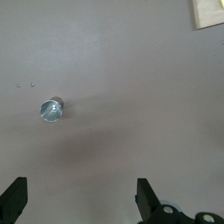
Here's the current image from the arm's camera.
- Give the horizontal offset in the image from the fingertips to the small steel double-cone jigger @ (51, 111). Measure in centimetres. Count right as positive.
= -8.7
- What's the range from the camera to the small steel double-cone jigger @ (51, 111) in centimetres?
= 41.1
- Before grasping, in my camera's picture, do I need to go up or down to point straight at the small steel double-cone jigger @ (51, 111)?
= up
